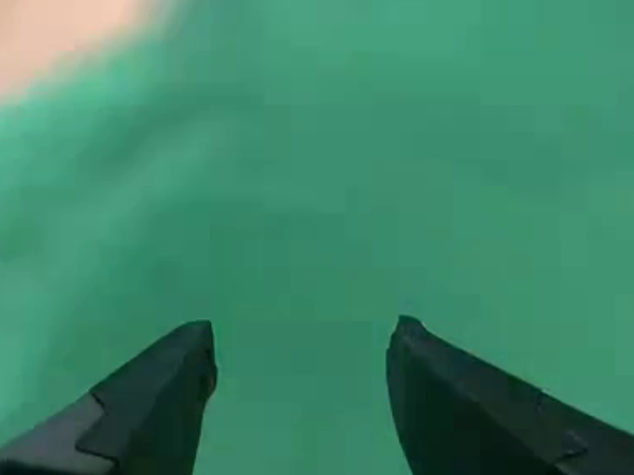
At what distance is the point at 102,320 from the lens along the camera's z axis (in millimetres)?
131

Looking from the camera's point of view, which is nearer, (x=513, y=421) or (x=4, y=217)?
(x=513, y=421)

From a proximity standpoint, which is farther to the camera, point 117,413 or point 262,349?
point 262,349

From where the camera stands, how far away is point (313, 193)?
143 millimetres

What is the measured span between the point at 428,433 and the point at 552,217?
9.5 centimetres

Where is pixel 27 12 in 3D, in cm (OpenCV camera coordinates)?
(-6.9, -5.4, 12.3)

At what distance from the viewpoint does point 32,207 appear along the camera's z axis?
12.6cm

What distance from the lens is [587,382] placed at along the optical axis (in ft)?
0.55

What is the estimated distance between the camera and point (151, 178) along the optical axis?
13.2 cm

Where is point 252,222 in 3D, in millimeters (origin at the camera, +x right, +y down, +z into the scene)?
(-17, -4, 139)

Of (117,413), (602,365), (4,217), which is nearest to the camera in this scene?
(117,413)

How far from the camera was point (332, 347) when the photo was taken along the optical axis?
146 mm

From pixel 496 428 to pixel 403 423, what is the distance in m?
0.03

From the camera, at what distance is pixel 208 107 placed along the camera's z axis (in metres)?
0.14

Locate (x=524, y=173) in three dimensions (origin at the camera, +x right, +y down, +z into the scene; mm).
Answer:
(55, -17, 158)

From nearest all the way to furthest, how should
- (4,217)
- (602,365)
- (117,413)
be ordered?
(117,413), (4,217), (602,365)

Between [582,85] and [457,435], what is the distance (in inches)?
4.67

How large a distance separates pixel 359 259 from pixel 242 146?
0.139 feet

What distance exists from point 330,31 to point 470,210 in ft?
0.20

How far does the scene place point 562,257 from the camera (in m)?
0.16

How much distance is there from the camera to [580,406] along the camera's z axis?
16.6cm

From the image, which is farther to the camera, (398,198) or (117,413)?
(398,198)

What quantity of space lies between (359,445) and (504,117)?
0.10 m
